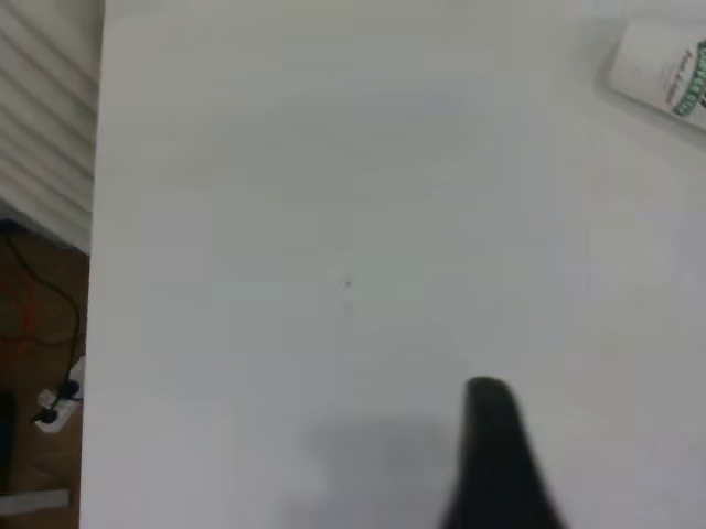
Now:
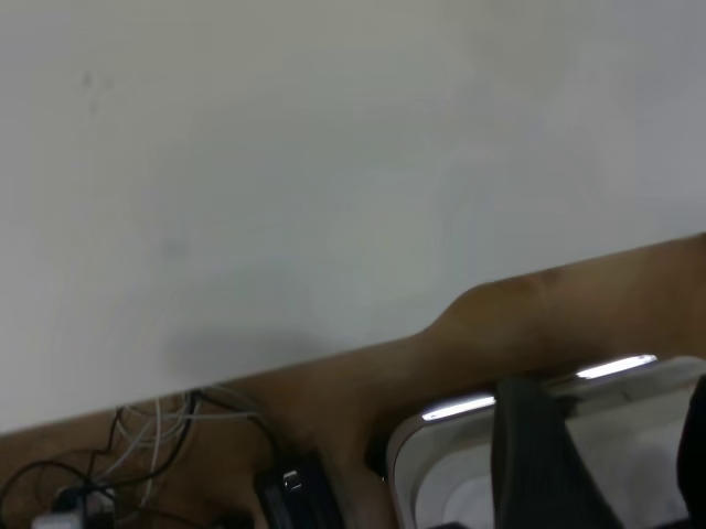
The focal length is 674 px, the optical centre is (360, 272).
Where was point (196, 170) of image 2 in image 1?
[432, 381]
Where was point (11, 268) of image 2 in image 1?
[257, 447]
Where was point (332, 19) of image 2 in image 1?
[580, 255]
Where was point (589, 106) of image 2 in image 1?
out of view
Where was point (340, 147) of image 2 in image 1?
[575, 378]
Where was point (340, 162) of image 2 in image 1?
[574, 394]
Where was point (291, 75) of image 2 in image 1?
[534, 303]
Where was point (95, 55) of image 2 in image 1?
[359, 267]
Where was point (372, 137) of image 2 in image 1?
[610, 373]
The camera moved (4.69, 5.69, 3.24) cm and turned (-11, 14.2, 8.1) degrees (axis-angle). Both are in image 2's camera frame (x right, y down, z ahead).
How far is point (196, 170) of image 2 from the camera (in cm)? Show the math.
Same point in image 1: (432, 381)
Lens distortion: small
With the camera's turn undone = (432, 381) rotated by (11, -14.2, -8.1) degrees = (270, 251)
Parallax in y = 251 - 170 = 81 px
Pixels from centre = 251 - 272 = -21 px
Depth = (focal length * move down - pixels from centre * move ahead) / parallax = (674 * 5.69 - (-21) * 3.24) / 81 = (3835.06 - (-68.04)) / 81 = 3903.1 / 81 = 48.2 cm
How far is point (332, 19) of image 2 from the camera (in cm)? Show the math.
Same point in image 1: (580, 255)
Lens distortion: small
With the camera's turn undone = (580, 255) rotated by (11, -14.2, -8.1) degrees = (396, 108)
Parallax in y = 108 - 19 = 89 px
Pixels from centre = 108 - 272 = -164 px
Depth = (focal length * move down - pixels from centre * move ahead) / parallax = (674 * 5.69 - (-164) * 3.24) / 89 = (3835.06 - (-531.36)) / 89 = 4366.42 / 89 = 49.1 cm
